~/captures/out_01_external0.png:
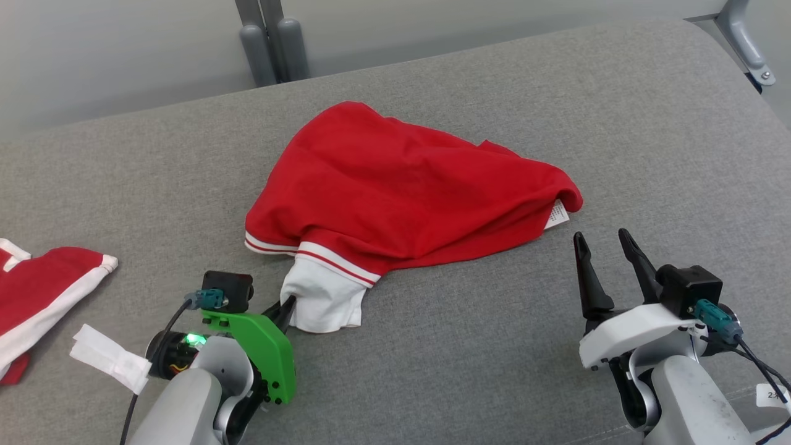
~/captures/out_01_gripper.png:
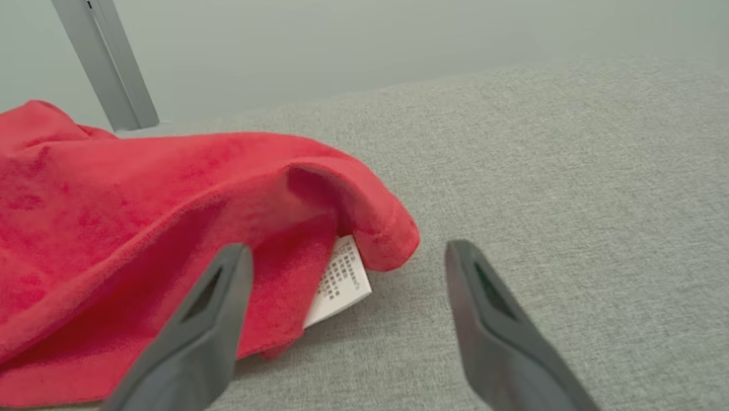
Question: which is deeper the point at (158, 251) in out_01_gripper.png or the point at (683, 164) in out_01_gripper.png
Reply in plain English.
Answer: Of the point at (158, 251) in out_01_gripper.png and the point at (683, 164) in out_01_gripper.png, the one with the larger depth is the point at (683, 164) in out_01_gripper.png.

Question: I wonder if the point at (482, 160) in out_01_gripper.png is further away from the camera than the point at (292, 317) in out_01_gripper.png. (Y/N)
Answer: Y

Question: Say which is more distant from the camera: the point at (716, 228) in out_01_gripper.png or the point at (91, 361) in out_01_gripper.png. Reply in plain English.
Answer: Looking at the point at (716, 228) in out_01_gripper.png and the point at (91, 361) in out_01_gripper.png, the one further back is the point at (716, 228) in out_01_gripper.png.

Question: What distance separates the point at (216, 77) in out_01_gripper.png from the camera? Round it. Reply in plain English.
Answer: The distance from the camera to the point at (216, 77) in out_01_gripper.png is 67 centimeters.

